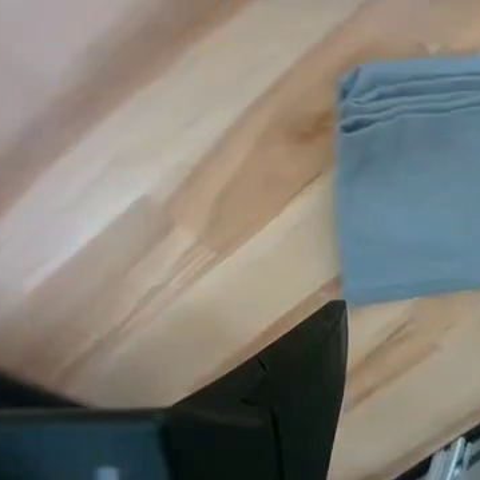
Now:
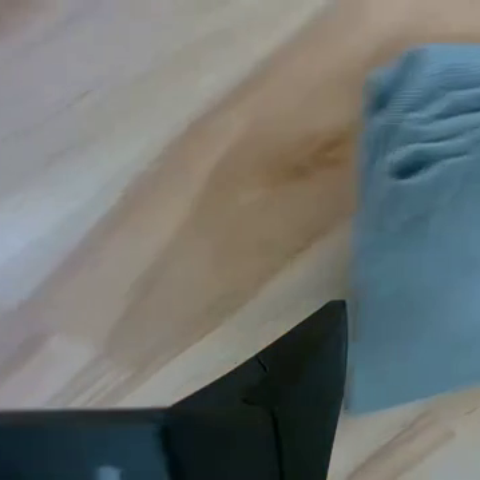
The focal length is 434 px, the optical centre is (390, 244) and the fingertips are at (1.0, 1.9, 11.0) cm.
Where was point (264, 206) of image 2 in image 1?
[286, 157]
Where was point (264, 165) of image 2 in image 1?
[285, 131]
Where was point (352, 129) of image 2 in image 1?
[332, 110]
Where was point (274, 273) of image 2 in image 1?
[293, 197]
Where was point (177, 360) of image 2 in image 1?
[240, 249]
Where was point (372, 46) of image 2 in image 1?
[347, 61]
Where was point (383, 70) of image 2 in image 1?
[345, 76]
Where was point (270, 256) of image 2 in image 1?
[291, 186]
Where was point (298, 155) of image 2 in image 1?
[305, 125]
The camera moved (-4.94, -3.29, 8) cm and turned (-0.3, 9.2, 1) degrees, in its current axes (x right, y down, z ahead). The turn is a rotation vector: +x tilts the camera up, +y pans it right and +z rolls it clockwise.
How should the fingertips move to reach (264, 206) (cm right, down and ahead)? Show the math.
In image 1: (286, 157)
Lens distortion: small
Corrected for the turn = (286, 157) rotated by (0.3, -9.2, -1) degrees = (207, 152)
Disparity in x = 207 - 264 = -57 px
Pixels from centre = 207 - 390 = -183 px
Depth = (focal length * move right - pixels from centre * move ahead) / disparity = (434 * (-4.94) - (-183) * 8) / (-57) = (-2143.96 - (-1464)) / (-57) = -679.96 / (-57) = 11.9 cm
Right of the camera = (x - centre x) * depth / focal length = (264 - 390) * 11.9 / 434 = -3.5 cm
Down from the camera = (y - centre y) * depth / focal length = (206 - 244) * 11.9 / 434 = -1.0 cm
From the fingertips = (right, down, depth) - fingertips = (-3.5, -1.0, 11.9) - (1.0, 1.9, 11.0) = (-4.5, -2.9, 0.9) cm
Is that point where the fingertips would close? no
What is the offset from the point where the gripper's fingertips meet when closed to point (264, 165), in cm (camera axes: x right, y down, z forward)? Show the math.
In image 1: (285, 131)
Lens distortion: small
Corrected for the turn = (285, 131) rotated by (0.3, -9.2, -1) degrees = (205, 125)
Disparity in x = 205 - 264 = -59 px
Pixels from centre = 205 - 390 = -185 px
Depth = (focal length * move right - pixels from centre * move ahead) / disparity = (434 * (-4.94) - (-185) * 8) / (-59) = (-2143.96 - (-1480)) / (-59) = -663.96 / (-59) = 11.3 cm
Right of the camera = (x - centre x) * depth / focal length = (264 - 390) * 11.3 / 434 = -3.3 cm
Down from the camera = (y - centre y) * depth / focal length = (165 - 244) * 11.3 / 434 = -2.1 cm
From the fingertips = (right, down, depth) - fingertips = (-3.3, -2.1, 11.3) - (1.0, 1.9, 11.0) = (-4.3, -4.0, 0.3) cm
Is that point where the fingertips would close? no
